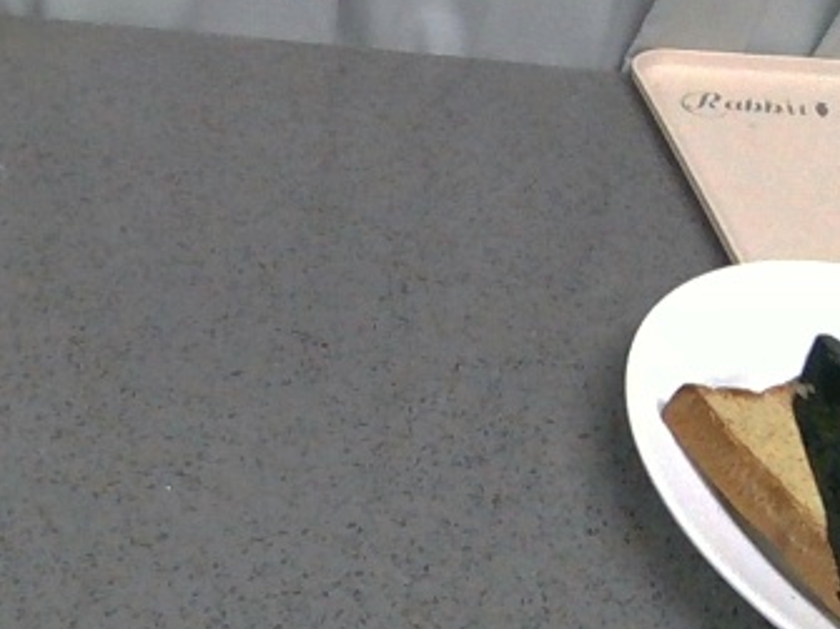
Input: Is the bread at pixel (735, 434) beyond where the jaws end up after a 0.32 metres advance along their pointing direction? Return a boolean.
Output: false
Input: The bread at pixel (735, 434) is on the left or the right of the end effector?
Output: right
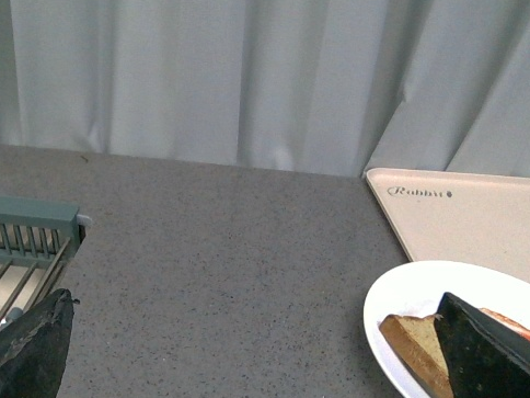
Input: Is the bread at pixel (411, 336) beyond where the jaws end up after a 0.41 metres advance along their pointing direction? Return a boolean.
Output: false
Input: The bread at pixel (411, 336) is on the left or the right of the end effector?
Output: right
